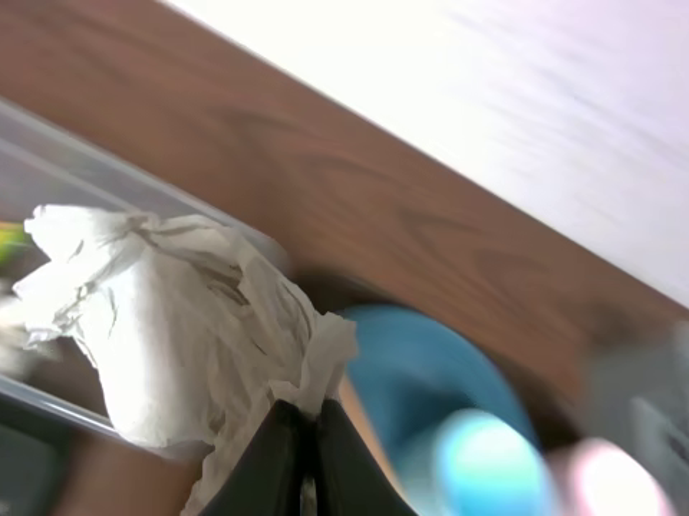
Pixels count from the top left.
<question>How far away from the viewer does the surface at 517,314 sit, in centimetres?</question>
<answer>48.4 cm</answer>
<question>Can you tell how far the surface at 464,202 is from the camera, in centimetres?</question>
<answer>52.9 cm</answer>
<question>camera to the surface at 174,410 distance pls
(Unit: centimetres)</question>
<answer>12.2 cm</answer>
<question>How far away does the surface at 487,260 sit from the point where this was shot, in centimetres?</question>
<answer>50.3 cm</answer>
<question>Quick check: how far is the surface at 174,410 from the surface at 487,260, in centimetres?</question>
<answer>42.9 cm</answer>
